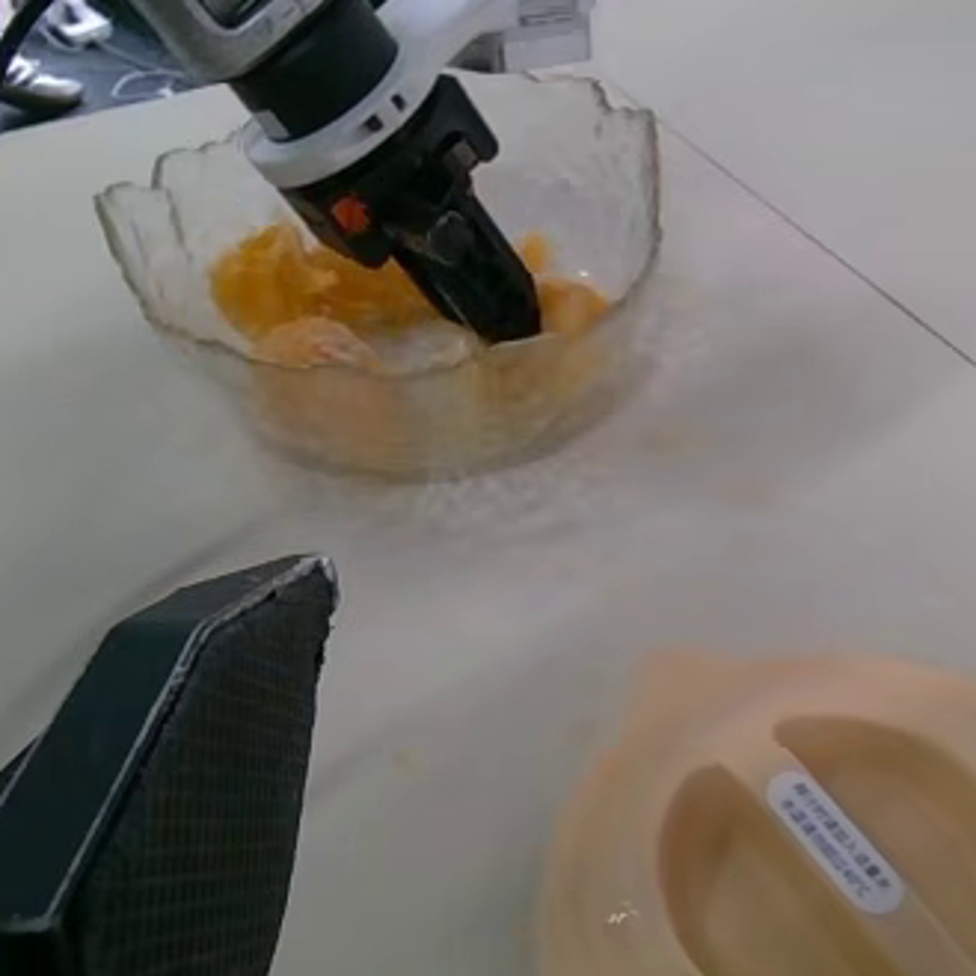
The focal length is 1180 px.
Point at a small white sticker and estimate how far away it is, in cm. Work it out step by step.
Pixel: (829, 838)
Opposite edges: (773, 774), (893, 910)
Size in the image = sqrt((893 - 773)^2 + (910 - 774)^2) = 181 px
True size ≈ 3.9 cm
Depth = focal length * true size / size in the image = 1180 * 3.9 / 181 = 25.4 cm
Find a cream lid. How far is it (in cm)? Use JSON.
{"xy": [849, 912], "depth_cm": 25.1}
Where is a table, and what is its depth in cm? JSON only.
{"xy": [918, 366], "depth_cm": 43.2}
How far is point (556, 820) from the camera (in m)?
0.29
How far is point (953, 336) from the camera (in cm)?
44.7
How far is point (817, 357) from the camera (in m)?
0.44
